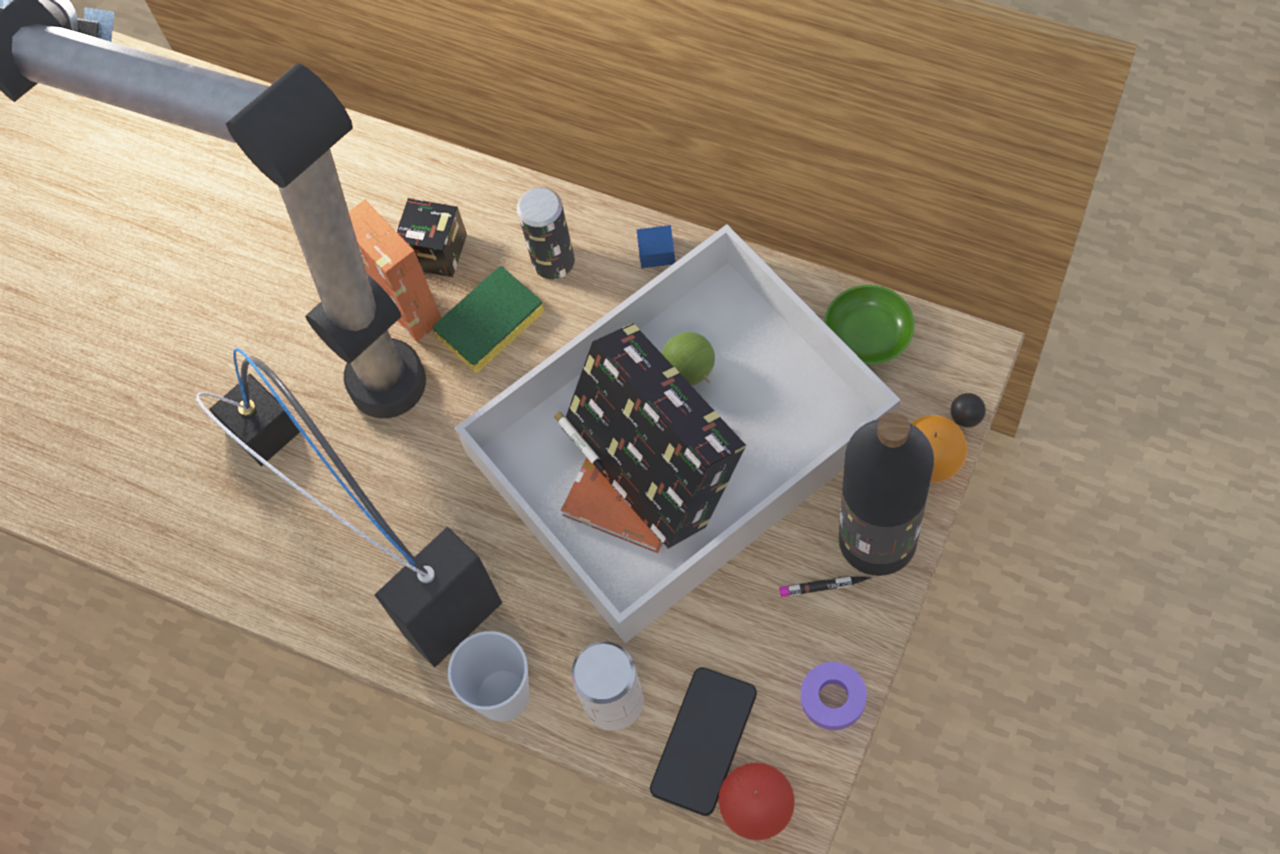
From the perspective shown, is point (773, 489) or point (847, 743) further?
point (773, 489)

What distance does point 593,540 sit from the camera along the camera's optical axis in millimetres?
1893

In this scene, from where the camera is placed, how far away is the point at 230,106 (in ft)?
4.613

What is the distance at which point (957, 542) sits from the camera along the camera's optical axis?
2.799m

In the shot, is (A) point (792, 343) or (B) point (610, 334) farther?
(A) point (792, 343)

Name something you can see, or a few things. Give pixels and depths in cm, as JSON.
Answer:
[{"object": "ball", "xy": [968, 410], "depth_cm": 188.3}, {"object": "marker", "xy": [820, 585], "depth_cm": 184.1}]

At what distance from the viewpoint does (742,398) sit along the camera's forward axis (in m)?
1.950

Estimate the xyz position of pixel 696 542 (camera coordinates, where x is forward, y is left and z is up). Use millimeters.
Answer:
(1882, -64, -130)

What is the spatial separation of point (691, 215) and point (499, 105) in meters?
0.345

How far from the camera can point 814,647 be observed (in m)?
1.825

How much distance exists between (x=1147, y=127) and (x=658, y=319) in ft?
4.890

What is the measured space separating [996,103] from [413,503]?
0.864 meters

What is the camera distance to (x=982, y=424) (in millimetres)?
1915

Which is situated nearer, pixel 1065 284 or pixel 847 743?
pixel 847 743

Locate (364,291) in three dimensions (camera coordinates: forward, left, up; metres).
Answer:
(1.734, 0.286, 0.141)

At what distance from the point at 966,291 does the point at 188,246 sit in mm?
1127

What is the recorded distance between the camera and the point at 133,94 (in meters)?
1.472

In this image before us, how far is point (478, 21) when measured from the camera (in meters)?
2.388
